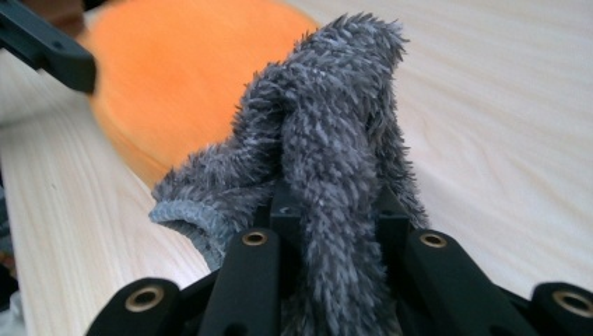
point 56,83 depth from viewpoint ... 31.8 cm.
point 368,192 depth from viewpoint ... 7.6 cm.
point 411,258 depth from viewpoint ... 6.5 cm.
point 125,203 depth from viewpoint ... 20.0 cm.
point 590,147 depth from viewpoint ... 16.9 cm.
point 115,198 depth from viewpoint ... 20.5 cm.
